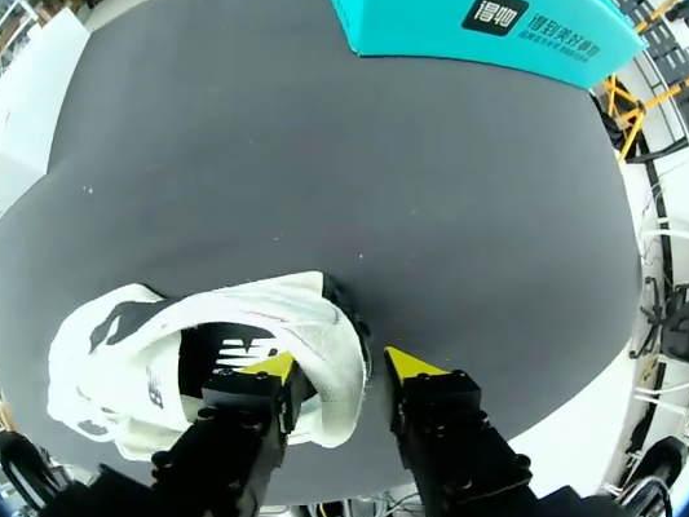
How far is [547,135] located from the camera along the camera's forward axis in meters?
0.22

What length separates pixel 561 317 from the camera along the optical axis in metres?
0.21

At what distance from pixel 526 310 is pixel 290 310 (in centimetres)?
21.8

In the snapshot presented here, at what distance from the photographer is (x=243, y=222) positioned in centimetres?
19.6

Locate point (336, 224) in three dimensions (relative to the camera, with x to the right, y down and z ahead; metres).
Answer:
(-0.006, -0.025, 0.201)

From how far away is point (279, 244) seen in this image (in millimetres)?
197

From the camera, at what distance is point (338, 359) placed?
0.11m

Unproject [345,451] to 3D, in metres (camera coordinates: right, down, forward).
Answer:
(0.001, 0.167, 0.194)

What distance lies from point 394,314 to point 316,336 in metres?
0.11

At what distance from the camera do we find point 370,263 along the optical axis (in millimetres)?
201

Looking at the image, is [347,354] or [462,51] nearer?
[347,354]

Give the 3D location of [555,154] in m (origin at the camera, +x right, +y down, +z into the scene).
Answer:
(0.237, -0.115, 0.223)

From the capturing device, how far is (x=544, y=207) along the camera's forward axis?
0.22 meters

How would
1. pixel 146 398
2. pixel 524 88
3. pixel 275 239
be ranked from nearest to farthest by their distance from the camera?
pixel 146 398
pixel 275 239
pixel 524 88

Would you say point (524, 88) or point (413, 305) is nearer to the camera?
point (413, 305)

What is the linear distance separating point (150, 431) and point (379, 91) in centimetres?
30.2

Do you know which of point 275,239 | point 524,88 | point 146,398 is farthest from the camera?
point 524,88

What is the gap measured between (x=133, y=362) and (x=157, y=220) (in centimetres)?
13.2

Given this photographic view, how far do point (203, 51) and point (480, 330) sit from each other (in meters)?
0.39

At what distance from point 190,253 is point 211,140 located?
0.10 m

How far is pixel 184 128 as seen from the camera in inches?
7.65

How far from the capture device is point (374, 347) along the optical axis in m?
0.20

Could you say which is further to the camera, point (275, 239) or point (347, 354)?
point (275, 239)
